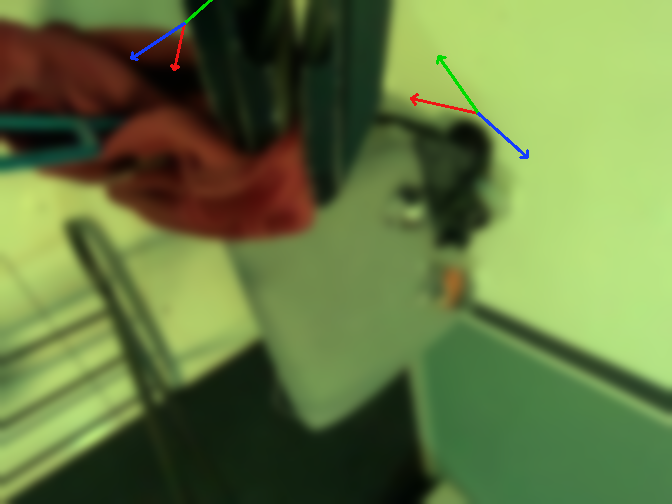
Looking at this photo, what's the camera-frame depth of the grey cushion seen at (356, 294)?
90 centimetres
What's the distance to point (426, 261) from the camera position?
101 centimetres
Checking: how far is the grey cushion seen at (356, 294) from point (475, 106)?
50 centimetres
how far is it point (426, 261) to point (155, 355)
72 centimetres
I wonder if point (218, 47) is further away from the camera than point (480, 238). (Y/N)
N
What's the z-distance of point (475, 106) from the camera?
96 centimetres
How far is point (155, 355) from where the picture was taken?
108 centimetres
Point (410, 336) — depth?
107 centimetres
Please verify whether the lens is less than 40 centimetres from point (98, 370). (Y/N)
N
